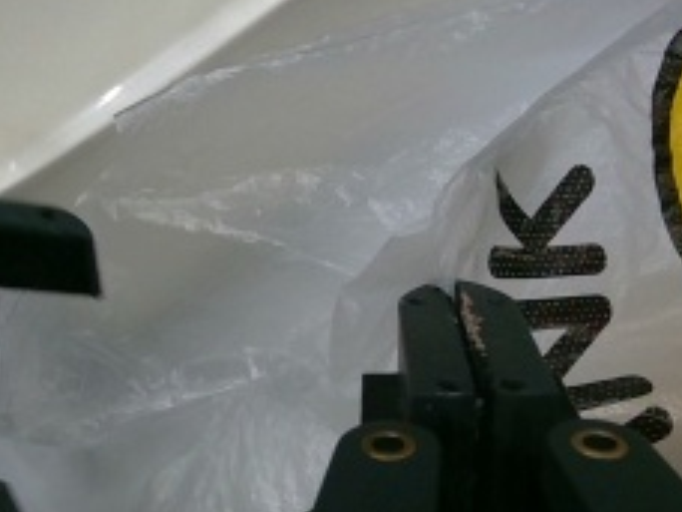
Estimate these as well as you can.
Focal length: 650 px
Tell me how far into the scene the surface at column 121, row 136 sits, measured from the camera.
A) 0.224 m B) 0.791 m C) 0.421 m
A

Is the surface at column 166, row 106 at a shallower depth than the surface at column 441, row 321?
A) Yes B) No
B

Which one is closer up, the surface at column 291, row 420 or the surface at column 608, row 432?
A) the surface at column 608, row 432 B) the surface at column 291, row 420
A

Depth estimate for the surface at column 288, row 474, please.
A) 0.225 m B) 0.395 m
A

